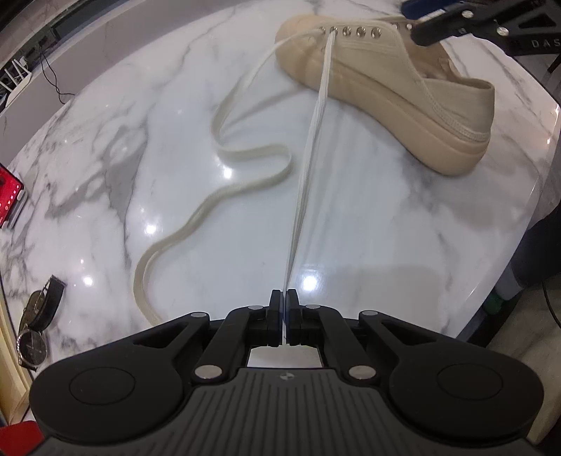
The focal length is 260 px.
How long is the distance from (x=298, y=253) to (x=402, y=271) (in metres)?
0.079

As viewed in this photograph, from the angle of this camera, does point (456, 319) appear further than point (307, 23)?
No

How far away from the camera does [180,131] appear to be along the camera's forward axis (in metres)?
0.234

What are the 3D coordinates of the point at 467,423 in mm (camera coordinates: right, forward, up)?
(38, 33, -40)

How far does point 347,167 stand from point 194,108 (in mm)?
171

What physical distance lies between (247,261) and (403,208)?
130mm

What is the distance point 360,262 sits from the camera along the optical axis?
0.183 m

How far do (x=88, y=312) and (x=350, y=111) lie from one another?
0.311 metres

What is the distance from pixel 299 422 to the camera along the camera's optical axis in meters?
0.040

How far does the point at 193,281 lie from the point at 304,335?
0.108m

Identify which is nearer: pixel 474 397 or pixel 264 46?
pixel 474 397

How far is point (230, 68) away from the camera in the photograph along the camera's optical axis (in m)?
0.266

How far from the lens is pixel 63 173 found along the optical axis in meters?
0.232

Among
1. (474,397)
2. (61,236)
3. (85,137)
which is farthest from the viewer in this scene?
(85,137)

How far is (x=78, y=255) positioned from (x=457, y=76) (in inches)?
15.02

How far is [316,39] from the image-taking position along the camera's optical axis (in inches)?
7.50

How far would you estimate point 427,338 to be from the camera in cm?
7.3

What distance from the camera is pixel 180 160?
0.221m

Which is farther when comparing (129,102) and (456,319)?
(129,102)

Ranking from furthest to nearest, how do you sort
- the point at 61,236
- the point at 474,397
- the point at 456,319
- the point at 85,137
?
the point at 85,137
the point at 61,236
the point at 456,319
the point at 474,397

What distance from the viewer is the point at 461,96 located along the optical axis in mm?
137

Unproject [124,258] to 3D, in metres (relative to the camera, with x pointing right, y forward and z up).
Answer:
(-0.136, 0.192, -0.021)

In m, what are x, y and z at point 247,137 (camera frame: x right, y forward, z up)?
(-0.035, 0.225, 0.087)
